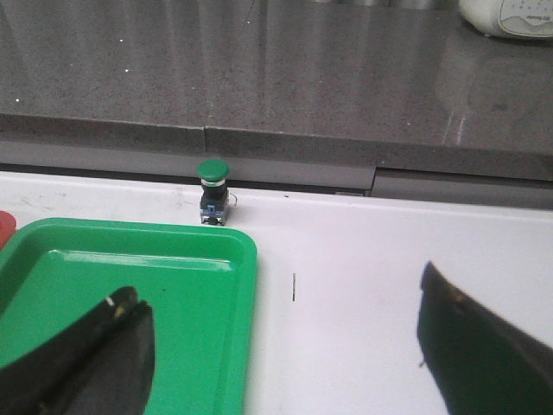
To fit around the green button @ (212,170), the fingers should spread 0.038 metres.
The green button @ (212,170) appears at a camera distance of 0.494 metres.
The estimated distance from the green button @ (212,170) to the white appliance @ (524,19) is 0.695 metres.
